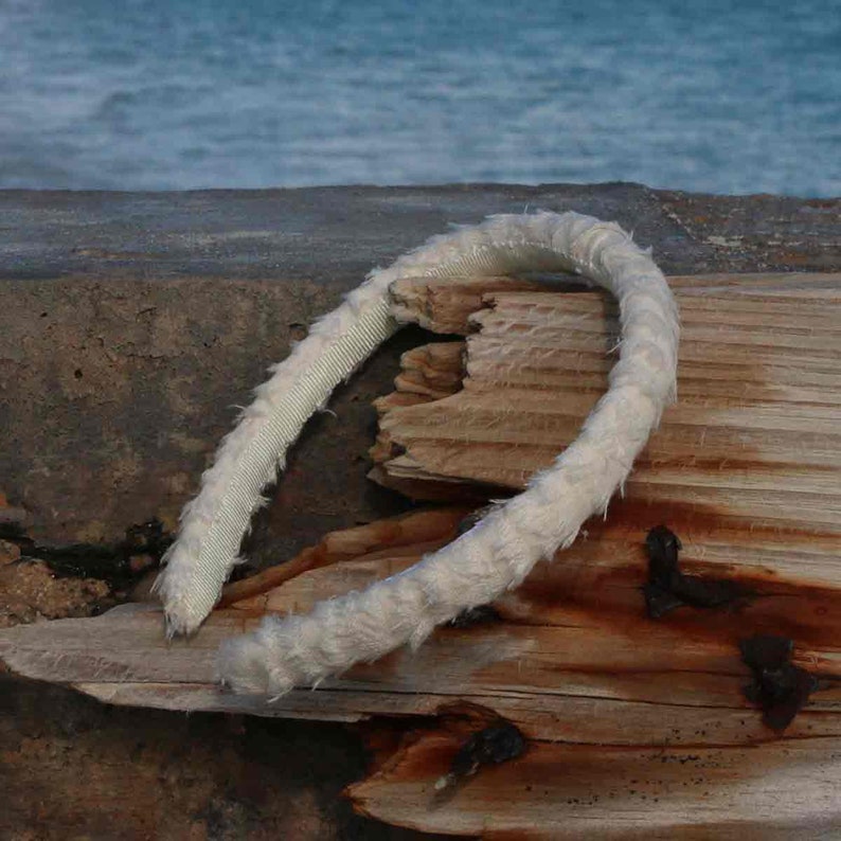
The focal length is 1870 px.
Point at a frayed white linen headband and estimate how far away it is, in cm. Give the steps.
Location: (496, 531)
Edge pixels: (170, 632), (657, 268)
Size in the image = √((657 − 170)² + (632 − 268)²) = 608 px
Actual size ≈ 15.5 cm
Distance = focal length × actual size ÷ size in the image = 1870 × 15.5 ÷ 608 = 47.7 cm
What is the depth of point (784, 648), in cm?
45.5
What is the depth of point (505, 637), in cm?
46.6
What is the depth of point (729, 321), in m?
0.506
